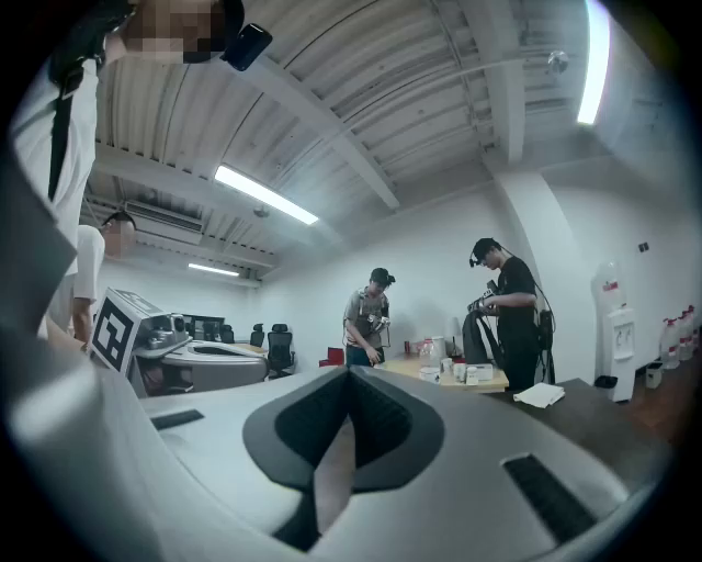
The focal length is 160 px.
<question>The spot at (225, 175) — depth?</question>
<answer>105.4cm.</answer>
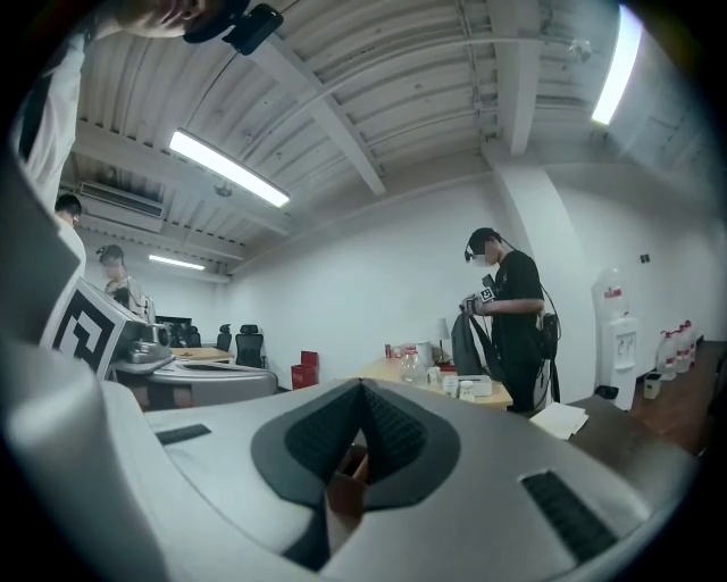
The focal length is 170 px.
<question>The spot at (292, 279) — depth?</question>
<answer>253.7cm.</answer>
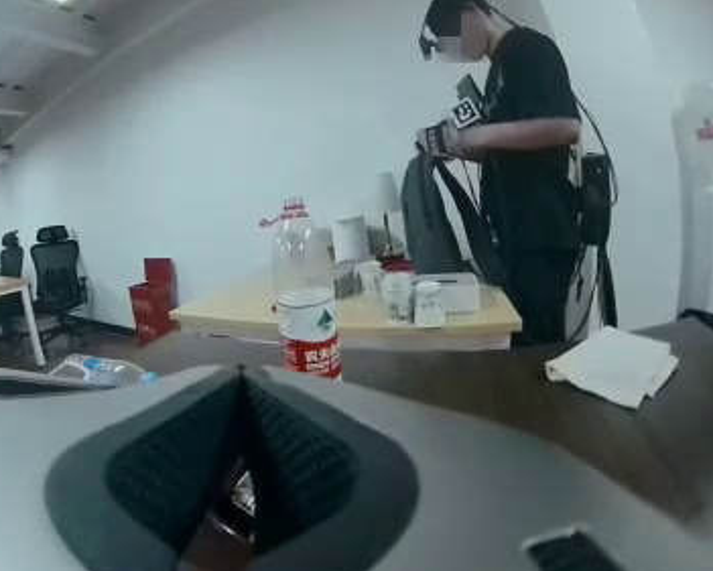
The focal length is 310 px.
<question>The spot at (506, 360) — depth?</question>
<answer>55.7cm.</answer>
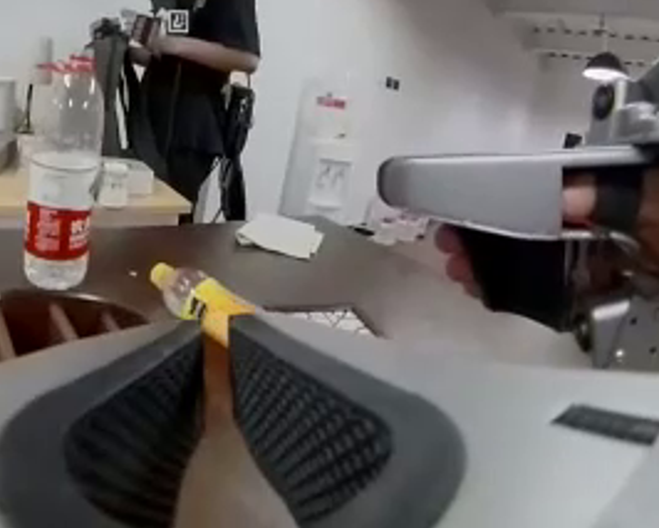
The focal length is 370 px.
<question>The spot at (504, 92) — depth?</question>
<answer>495.3cm.</answer>
